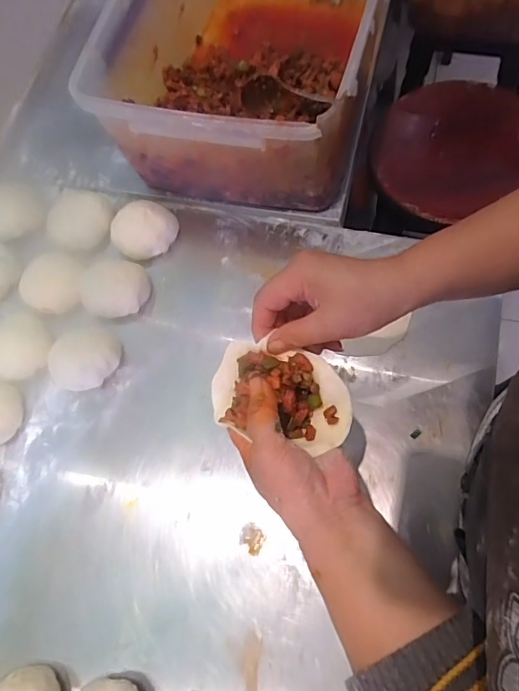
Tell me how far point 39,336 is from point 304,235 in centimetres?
34.6

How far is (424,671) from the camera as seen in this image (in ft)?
0.822

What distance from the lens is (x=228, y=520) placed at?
0.503 metres

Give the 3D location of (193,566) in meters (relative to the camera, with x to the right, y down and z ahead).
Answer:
(-0.061, 0.223, 0.494)

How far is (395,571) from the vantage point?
0.958 ft

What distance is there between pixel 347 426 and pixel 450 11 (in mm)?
781

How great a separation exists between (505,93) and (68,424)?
812mm

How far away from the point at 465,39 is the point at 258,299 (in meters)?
0.795

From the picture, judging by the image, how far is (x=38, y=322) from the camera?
2.125ft

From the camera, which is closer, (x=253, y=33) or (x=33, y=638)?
(x=33, y=638)

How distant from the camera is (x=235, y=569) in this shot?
1.581 feet

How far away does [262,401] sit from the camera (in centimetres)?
35.3

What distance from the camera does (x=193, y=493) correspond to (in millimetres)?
526

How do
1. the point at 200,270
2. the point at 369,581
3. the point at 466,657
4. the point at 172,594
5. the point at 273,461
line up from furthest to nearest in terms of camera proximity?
the point at 200,270 → the point at 172,594 → the point at 273,461 → the point at 369,581 → the point at 466,657

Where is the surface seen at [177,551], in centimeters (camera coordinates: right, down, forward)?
(-7.8, 21.0, 50.4)

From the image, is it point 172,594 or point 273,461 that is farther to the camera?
point 172,594

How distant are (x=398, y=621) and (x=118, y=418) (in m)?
0.392

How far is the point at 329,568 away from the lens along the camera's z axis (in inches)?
12.00

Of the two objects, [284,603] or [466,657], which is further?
[284,603]

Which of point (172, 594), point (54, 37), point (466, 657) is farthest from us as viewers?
point (54, 37)

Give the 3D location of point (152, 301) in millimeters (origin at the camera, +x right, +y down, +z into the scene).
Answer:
(-127, -53, 644)

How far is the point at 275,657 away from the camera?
1.475ft

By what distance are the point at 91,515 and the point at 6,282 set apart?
32.9 centimetres
